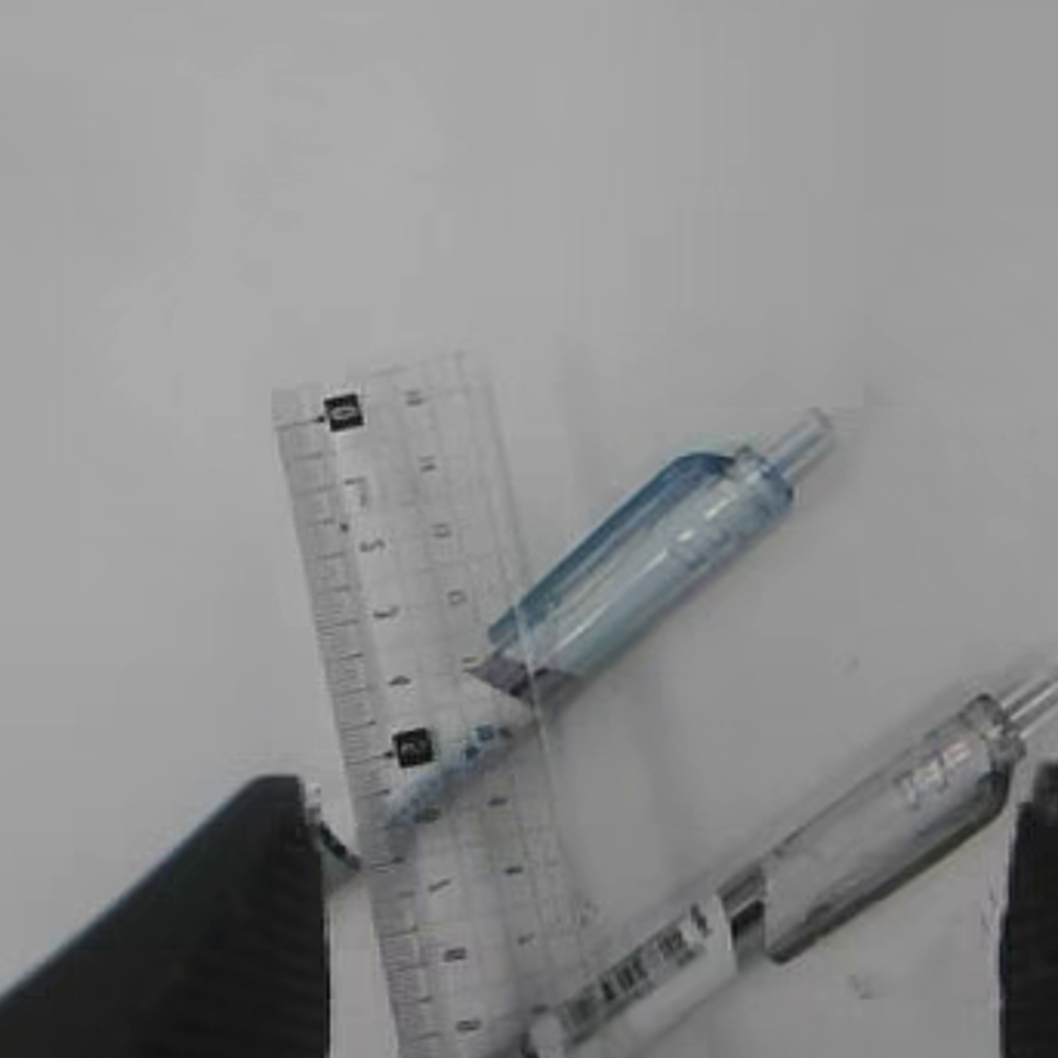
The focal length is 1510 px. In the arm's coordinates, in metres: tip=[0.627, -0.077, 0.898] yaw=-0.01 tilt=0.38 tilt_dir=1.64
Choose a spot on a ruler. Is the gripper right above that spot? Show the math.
Ruler: pixel (436, 837)
Going straight down, the gripper lands at: (667, 633)
Error right in the image ≈ -0.035 m
Error up in the image ≈ -0.029 m
Image right, in the arm's axes = (cos(yaw), sin(yaw)) = (cos(-0.01), sin(-0.01)) = (1.000, -0.010)
Image up, in the arm's axes = (-sin(yaw), cos(yaw)) = (0.010, 1.000)
Move = error right × image right + error up × image up = -0.035 × (1.000, -0.010) + (-0.029) × (0.010, 1.000) = (-0.035, -0.029) m
Goal = tip + move = (0.627, -0.077) + (-0.035, -0.029) = (0.592, -0.106) m
Distance to move = √((-0.035)² + (-0.029)²) = 0.045 m
Lined up (within 0.02 m)? 0.045 ≥ 0.02, so no
